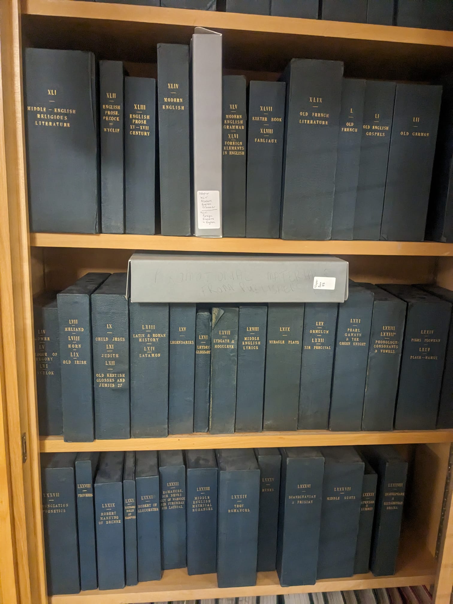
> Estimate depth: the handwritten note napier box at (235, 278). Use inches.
30.6 inches.
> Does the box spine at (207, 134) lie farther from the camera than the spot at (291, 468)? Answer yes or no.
No.
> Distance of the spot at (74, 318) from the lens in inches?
30.8 inches.
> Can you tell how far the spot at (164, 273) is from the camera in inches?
30.1 inches.
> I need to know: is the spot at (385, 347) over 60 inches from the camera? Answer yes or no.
No.
